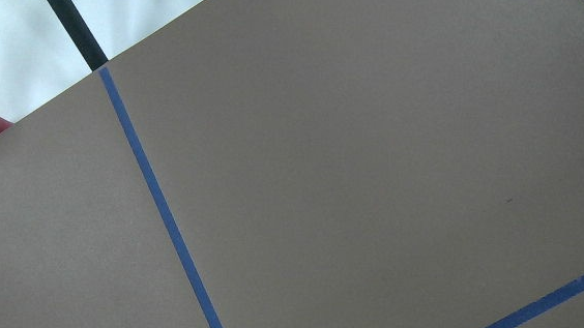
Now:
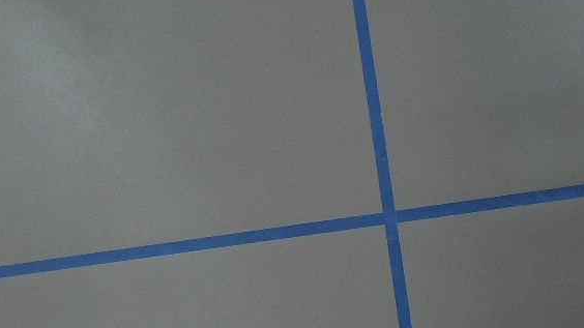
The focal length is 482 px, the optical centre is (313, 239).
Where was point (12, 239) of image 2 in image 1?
out of view
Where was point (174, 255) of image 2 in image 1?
out of view
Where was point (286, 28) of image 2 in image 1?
[131, 296]
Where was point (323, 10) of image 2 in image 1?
[157, 269]
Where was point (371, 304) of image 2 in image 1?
out of view
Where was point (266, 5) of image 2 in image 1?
[110, 282]
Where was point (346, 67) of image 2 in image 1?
[190, 313]
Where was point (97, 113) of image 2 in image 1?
out of view
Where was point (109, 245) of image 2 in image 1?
out of view
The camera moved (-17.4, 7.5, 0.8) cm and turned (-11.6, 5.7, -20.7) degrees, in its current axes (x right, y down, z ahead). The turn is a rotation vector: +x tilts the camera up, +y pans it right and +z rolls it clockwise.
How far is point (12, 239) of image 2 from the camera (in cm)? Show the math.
In image 1: out of view, so can't triangulate
Depth ≈ 41.6 cm
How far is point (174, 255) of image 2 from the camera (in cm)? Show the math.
In image 1: out of view, so can't triangulate
Depth ≈ 40.3 cm
